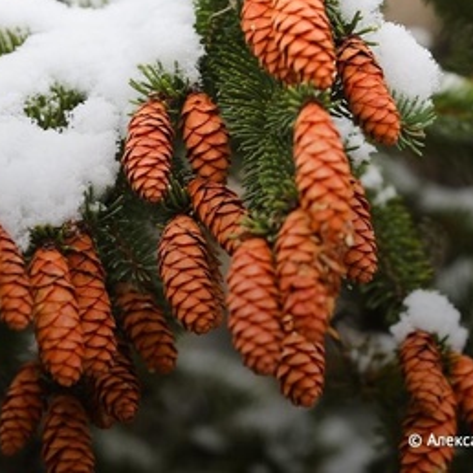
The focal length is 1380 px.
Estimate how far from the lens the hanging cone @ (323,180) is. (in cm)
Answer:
Maybe 63.6 cm.
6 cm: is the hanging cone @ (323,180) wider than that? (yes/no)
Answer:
no
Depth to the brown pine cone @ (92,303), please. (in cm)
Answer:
It's 68.9 cm away.
